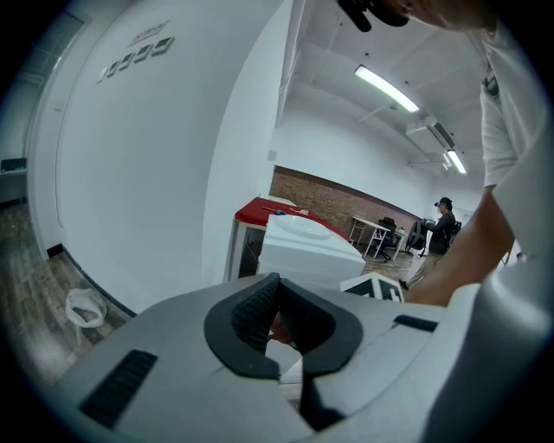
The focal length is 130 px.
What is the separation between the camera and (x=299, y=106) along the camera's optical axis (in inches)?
88.18

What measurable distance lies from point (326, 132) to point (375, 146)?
4.274 ft

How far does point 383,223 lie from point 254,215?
3429 millimetres

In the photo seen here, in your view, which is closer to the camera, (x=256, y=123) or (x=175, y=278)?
(x=175, y=278)

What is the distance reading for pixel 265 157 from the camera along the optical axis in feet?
5.860

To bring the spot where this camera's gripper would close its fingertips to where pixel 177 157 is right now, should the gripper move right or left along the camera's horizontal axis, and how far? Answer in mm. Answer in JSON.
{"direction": "left", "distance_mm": 286}

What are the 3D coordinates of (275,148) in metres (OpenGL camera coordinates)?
(-0.040, 1.378, -2.429)

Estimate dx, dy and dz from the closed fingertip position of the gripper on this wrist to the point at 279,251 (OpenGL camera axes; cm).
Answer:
(-0.5, -2.0, -16.7)

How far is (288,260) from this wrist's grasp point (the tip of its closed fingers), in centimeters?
18.0

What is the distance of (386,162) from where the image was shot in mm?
2569

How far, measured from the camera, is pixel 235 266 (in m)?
0.856

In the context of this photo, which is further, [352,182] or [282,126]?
[352,182]

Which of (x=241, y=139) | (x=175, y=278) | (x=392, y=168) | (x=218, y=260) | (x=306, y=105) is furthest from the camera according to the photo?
(x=392, y=168)

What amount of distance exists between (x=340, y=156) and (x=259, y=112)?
2491 millimetres

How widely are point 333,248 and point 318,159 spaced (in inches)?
104.20

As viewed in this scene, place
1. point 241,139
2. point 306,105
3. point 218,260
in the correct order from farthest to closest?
point 306,105 → point 218,260 → point 241,139

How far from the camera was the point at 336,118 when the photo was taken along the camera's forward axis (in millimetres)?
2316

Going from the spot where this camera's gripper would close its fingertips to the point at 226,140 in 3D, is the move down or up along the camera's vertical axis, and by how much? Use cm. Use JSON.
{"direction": "up", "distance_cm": 28.8}

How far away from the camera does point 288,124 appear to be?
7.620 ft

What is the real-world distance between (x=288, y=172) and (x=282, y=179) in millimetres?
195

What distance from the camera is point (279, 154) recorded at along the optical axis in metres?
2.463

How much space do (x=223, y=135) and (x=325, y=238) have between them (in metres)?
0.409

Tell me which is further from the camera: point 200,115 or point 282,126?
point 282,126

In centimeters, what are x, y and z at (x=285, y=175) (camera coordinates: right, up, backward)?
(15.8, 89.3, -268.4)

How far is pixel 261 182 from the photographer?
230.6cm

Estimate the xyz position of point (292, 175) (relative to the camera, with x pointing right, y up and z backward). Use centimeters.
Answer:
(30.6, 89.7, -269.0)

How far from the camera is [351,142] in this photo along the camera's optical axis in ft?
8.036
